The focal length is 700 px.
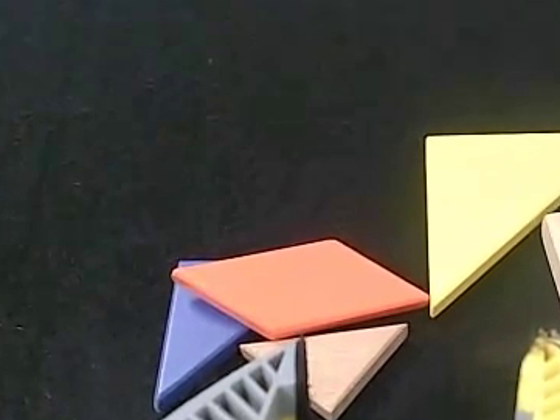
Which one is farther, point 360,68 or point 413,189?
point 360,68

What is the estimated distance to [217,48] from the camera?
297 mm

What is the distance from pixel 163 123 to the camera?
27.5 centimetres

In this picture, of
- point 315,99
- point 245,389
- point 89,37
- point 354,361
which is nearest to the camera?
point 245,389

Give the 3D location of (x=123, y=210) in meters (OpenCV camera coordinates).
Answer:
(-0.054, 0.000, 0.250)

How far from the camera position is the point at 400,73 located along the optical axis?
10.73 inches

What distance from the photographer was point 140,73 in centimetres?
29.4

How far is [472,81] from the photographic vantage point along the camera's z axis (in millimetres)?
264

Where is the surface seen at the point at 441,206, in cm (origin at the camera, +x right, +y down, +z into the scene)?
(5.2, -0.1, 22.3)

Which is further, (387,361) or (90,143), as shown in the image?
(90,143)

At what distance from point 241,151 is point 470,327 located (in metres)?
0.11

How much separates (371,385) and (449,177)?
0.08 m

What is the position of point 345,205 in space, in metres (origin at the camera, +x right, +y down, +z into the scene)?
(0.022, -0.002, 0.237)

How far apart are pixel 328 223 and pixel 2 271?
0.11 metres

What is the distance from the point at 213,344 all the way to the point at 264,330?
0.052 ft

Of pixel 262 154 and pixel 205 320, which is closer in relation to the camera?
pixel 205 320

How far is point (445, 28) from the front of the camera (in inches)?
11.21

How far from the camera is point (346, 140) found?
25.5 cm

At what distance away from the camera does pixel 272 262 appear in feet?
0.68

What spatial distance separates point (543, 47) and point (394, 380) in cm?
14.9

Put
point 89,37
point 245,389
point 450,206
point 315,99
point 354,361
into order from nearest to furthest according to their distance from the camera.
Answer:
point 245,389 < point 354,361 < point 450,206 < point 315,99 < point 89,37

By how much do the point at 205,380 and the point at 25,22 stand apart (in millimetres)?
201

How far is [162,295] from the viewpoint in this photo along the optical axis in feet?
0.74
